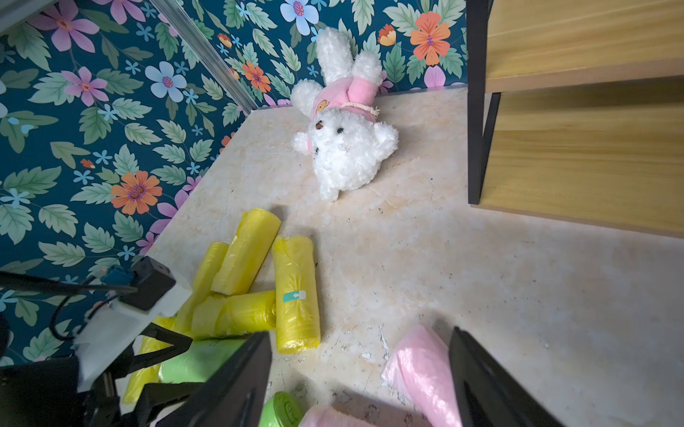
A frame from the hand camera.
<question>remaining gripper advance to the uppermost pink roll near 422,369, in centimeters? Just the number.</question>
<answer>7</answer>
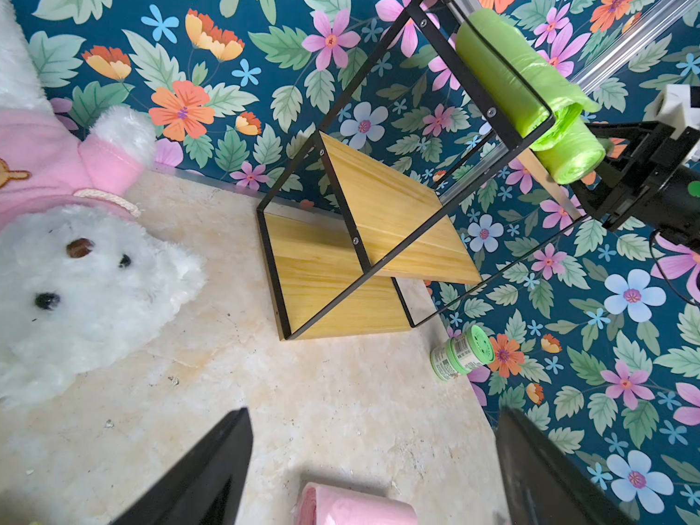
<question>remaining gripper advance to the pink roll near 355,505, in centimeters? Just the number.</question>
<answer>11</answer>
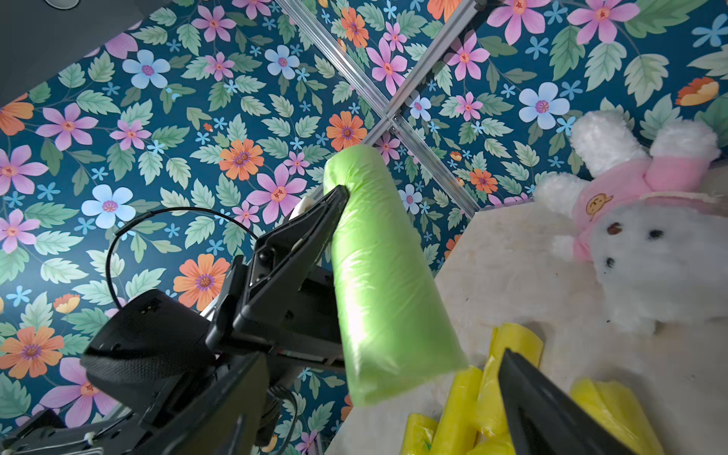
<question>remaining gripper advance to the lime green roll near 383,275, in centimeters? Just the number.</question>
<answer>3</answer>
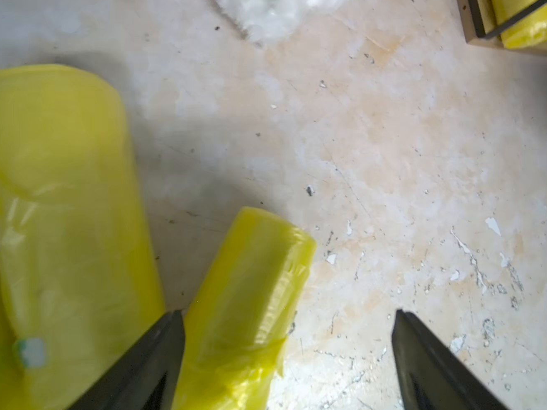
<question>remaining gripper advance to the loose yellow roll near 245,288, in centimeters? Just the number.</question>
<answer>3</answer>
